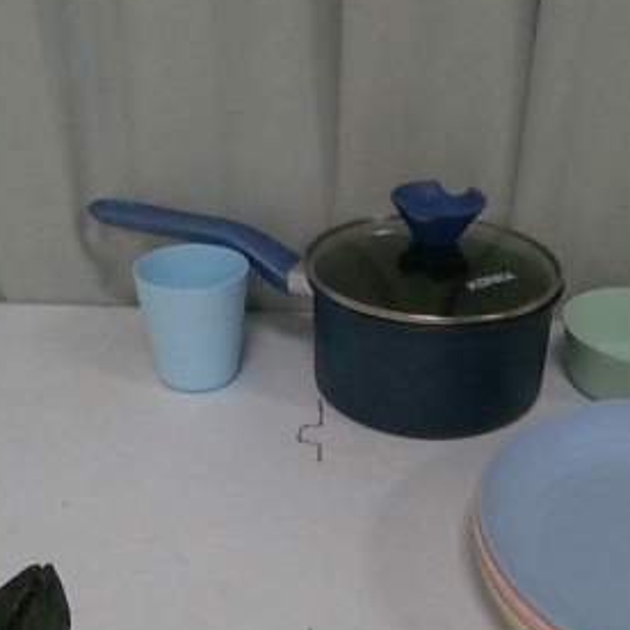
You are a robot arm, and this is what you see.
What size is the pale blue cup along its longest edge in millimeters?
approx. 102 millimetres
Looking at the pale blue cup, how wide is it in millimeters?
approx. 64 millimetres
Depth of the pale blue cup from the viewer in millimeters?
approx. 633 millimetres
